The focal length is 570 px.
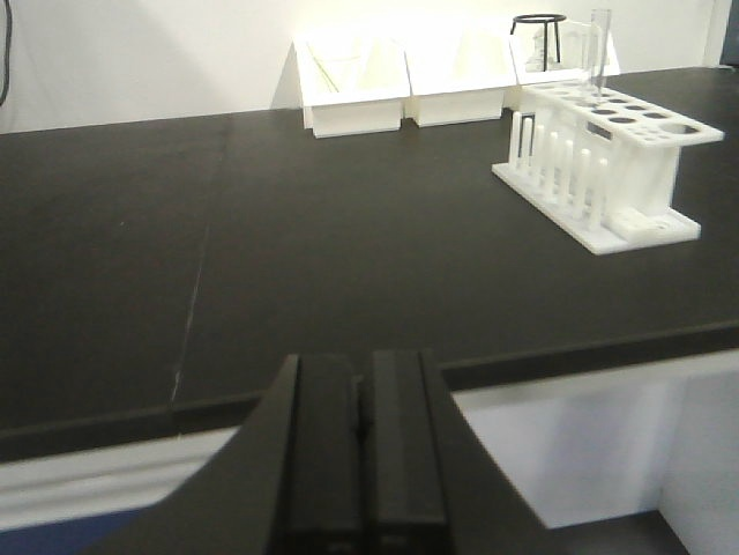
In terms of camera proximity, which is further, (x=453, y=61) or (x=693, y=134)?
(x=453, y=61)

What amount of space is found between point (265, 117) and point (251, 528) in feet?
3.140

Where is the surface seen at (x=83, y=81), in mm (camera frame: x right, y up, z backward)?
(-458, 288, -965)

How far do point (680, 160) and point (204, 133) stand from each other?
0.672 meters

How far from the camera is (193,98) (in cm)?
100.5

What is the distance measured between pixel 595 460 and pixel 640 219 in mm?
674

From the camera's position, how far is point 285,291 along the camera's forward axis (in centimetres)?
47.0

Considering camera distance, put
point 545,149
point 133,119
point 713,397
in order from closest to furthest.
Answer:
point 545,149 → point 713,397 → point 133,119

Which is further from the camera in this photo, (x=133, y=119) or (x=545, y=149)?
(x=133, y=119)

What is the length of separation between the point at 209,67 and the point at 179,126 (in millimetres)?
121

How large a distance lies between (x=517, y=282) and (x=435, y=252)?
0.083 m

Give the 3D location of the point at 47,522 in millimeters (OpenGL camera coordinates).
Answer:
(-216, -191, -399)

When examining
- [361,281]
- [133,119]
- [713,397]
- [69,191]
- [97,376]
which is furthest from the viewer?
[133,119]

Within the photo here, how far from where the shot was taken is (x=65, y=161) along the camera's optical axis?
82.3 centimetres

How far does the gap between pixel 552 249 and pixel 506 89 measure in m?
0.448

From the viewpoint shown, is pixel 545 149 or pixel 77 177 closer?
pixel 545 149

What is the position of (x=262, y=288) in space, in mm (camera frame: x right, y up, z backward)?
(-78, -31, -478)

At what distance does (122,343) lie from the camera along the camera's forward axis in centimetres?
42.1

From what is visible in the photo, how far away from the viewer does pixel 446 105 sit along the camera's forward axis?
0.848m

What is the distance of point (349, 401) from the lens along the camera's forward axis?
0.101 meters

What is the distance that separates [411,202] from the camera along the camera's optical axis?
61.8 centimetres

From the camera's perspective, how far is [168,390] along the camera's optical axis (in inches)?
14.73

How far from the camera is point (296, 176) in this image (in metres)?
0.712
